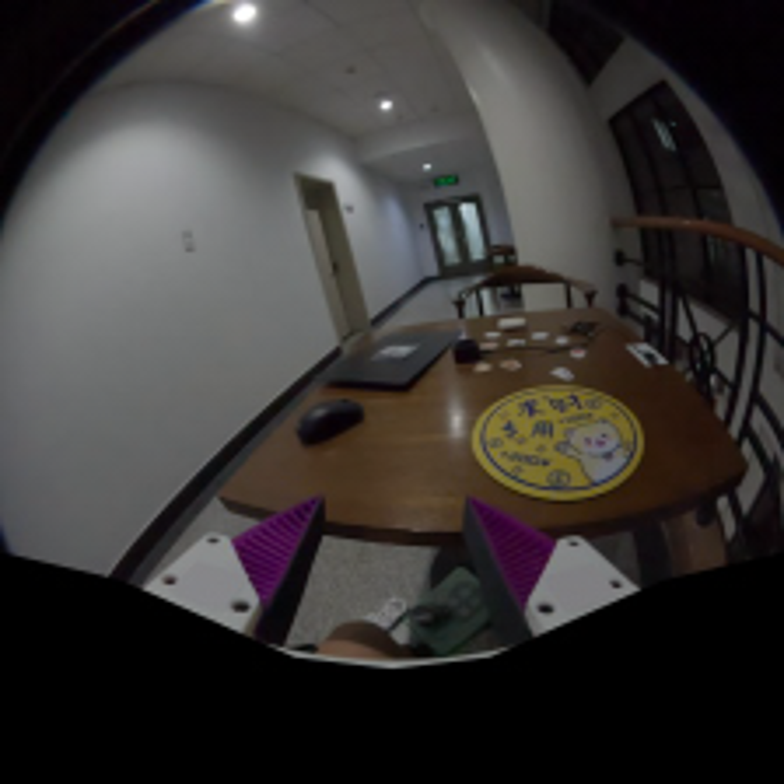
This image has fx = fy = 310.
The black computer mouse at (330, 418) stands 0.038 meters high.
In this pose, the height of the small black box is 0.028 meters.
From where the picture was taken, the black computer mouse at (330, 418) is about 0.449 meters away.
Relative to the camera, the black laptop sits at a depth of 0.642 meters.
